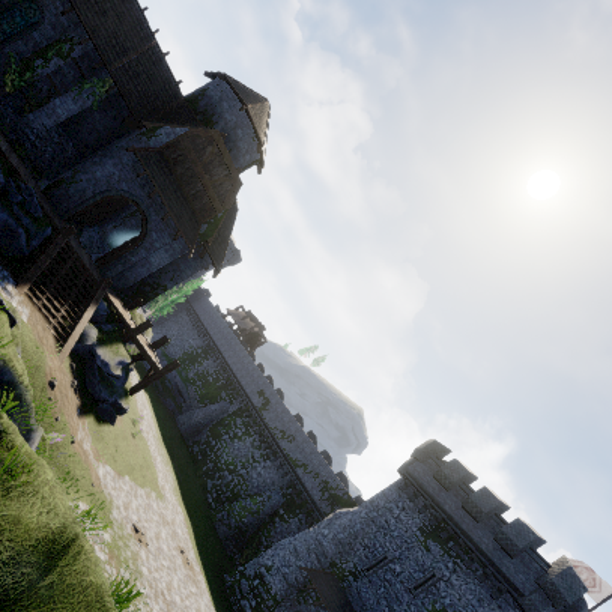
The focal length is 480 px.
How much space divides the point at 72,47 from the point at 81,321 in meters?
13.4

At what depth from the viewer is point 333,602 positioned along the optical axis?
27.4m

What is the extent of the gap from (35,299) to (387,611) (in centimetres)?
2481

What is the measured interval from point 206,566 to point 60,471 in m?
15.7

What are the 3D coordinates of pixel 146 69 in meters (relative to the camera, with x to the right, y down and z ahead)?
(-8.56, -12.39, 25.19)

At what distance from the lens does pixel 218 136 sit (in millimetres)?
24616

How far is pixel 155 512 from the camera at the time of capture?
78.1 feet

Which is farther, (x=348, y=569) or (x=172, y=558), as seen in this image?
(x=348, y=569)

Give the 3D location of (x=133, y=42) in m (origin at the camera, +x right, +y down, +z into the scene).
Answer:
(-9.01, -13.43, 24.46)

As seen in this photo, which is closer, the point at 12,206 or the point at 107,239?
the point at 12,206

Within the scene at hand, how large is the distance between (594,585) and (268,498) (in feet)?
73.3

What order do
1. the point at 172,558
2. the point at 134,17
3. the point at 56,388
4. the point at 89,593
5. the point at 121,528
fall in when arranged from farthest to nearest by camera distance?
the point at 134,17
the point at 172,558
the point at 121,528
the point at 56,388
the point at 89,593

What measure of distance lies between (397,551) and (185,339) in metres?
40.7

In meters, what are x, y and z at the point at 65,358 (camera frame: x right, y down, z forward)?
(-9.82, 2.14, 18.30)

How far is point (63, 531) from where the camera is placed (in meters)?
6.32

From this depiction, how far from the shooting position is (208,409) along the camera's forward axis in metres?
48.1

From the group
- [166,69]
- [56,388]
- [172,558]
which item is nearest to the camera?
[56,388]

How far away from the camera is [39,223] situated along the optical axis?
18.7 m

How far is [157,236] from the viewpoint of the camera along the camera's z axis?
25.1 m

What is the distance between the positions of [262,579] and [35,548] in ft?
90.0

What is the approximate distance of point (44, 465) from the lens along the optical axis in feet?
22.9

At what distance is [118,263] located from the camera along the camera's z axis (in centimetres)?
2444

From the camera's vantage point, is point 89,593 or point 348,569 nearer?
point 89,593
